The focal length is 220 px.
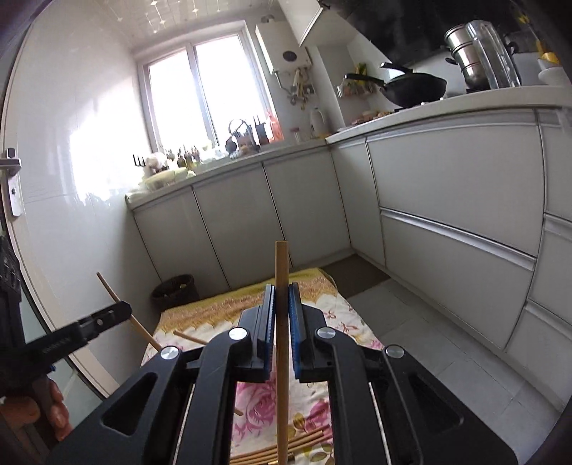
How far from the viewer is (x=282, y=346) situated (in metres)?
0.11

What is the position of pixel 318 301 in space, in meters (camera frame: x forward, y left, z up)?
(0.591, -0.102, -0.179)

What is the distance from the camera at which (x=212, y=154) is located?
64.21 inches

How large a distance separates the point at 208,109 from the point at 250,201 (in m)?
1.07

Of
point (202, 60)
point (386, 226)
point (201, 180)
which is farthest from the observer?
point (202, 60)

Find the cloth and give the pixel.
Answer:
[322,308]

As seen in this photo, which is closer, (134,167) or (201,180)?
(201,180)

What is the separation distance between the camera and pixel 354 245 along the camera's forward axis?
1.33 m

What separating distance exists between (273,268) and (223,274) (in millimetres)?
300

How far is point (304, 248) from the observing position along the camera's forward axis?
1.32 meters

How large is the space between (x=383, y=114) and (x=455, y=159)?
795 mm

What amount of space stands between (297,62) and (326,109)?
0.47 meters

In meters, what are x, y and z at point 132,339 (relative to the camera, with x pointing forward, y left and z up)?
(0.690, 0.626, -0.430)

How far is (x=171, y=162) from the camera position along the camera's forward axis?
154.9cm

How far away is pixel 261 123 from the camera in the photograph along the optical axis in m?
1.59

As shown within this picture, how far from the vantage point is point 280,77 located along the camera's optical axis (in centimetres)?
145.4

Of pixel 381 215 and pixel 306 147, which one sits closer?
pixel 381 215

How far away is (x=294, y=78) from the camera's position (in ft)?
4.76
